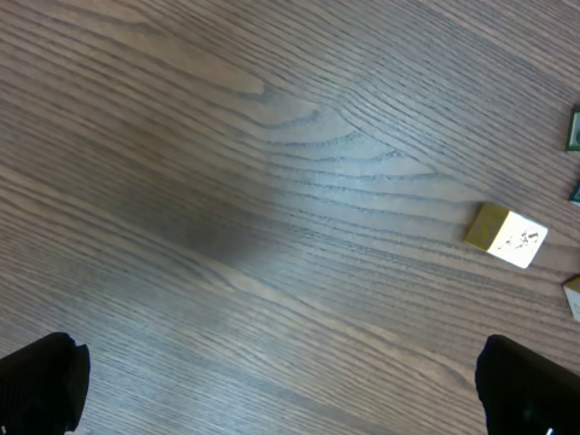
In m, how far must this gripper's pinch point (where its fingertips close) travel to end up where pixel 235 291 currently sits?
0.187

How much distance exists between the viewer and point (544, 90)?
276 millimetres

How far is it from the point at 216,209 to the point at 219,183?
0.018 m

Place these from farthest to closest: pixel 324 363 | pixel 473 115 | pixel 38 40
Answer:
pixel 324 363 → pixel 473 115 → pixel 38 40

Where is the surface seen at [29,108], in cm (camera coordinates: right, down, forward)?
(-16.6, -7.0, 24.0)

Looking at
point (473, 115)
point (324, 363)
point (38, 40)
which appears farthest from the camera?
point (324, 363)

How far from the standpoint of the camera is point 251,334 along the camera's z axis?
28.5 cm

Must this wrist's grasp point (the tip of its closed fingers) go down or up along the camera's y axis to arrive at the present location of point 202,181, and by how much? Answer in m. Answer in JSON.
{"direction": "up", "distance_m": 0.058}

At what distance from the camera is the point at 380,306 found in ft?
0.957

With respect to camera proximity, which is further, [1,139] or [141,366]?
[141,366]

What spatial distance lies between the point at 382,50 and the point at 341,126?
0.055 metres

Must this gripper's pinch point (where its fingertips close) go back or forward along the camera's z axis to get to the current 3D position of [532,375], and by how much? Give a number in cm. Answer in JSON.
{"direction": "back", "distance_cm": 1.9}

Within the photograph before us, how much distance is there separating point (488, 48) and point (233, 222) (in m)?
0.207

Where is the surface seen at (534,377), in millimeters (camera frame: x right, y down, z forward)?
(46, 30, 75)

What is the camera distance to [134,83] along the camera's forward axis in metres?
0.245

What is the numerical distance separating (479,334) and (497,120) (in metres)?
0.159

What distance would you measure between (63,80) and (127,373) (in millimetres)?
207

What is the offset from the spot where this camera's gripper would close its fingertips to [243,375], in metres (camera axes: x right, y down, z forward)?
(-0.029, 0.083, 0.195)

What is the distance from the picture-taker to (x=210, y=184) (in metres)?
0.262

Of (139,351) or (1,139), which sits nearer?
(1,139)

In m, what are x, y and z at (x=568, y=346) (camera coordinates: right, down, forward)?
(0.217, 0.101, 0.316)

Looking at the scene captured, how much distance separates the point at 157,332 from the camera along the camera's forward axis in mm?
277

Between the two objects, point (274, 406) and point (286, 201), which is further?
point (274, 406)

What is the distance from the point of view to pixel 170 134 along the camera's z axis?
25.3 centimetres

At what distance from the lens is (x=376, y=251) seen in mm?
284

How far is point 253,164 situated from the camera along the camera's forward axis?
10.35 inches

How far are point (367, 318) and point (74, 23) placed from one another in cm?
27.9
